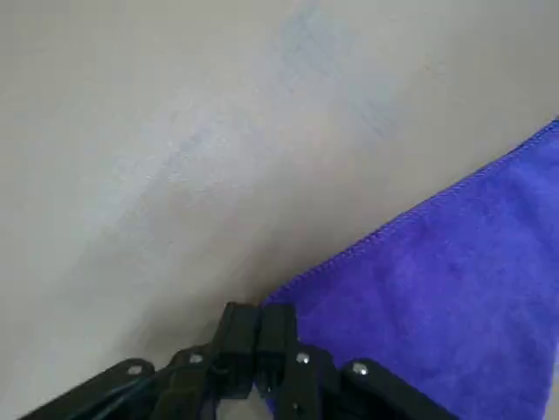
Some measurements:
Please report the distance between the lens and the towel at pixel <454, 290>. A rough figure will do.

Close to 20 cm.

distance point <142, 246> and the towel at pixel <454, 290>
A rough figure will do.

That's roughly 18 cm.

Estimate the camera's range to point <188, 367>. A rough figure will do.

I'd estimate 10 cm.

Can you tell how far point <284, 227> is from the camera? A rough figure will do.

Depth: 18 cm.

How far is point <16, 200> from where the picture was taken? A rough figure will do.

Looks like 16 cm.

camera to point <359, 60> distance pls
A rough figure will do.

Point <359, 60> sits about 19 cm away.

